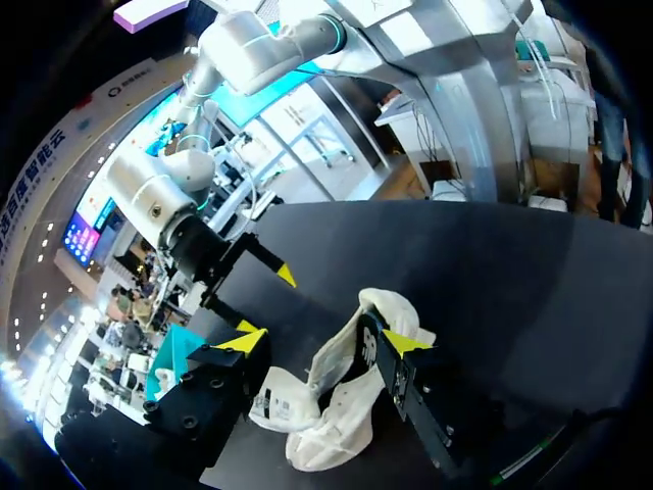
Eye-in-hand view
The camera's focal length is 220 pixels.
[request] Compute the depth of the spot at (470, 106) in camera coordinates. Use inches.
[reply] 14.1
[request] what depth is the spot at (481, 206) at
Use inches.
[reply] 12.5
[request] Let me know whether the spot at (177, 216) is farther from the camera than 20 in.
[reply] No
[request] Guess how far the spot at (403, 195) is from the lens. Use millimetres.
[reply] 1663
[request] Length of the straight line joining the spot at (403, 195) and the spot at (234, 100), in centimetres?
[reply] 149.3
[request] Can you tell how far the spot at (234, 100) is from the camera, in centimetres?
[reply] 111.8
